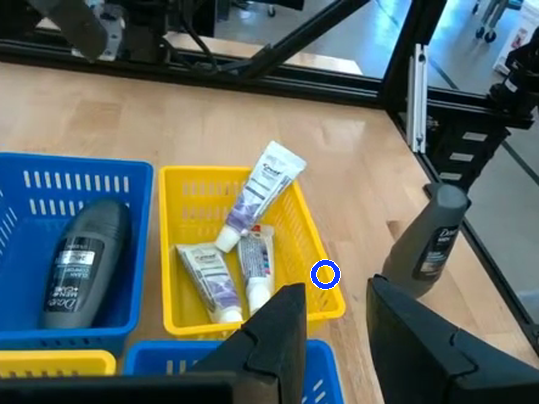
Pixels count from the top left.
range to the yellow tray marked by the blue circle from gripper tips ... 16.7 centimetres
